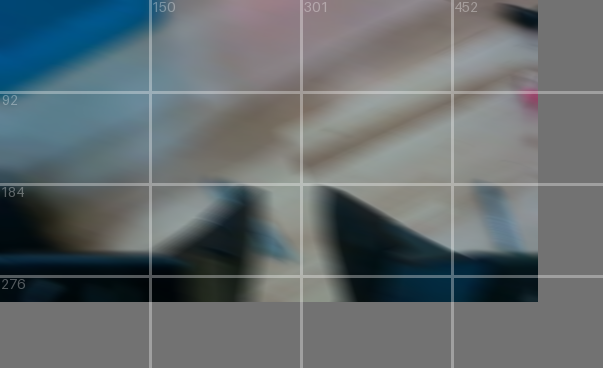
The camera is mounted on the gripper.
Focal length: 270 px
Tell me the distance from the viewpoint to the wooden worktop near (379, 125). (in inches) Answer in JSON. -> {"result_in": 9.0}
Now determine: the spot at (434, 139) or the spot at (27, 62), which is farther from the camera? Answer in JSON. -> {"result": "spot at (434, 139)"}
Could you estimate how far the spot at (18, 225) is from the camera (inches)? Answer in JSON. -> {"result_in": 7.6}
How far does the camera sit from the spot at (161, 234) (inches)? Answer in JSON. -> {"result_in": 8.9}
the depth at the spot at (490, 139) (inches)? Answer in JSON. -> {"result_in": 9.5}
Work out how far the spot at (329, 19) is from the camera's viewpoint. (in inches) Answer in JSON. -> {"result_in": 8.2}
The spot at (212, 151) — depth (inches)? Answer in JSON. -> {"result_in": 8.6}
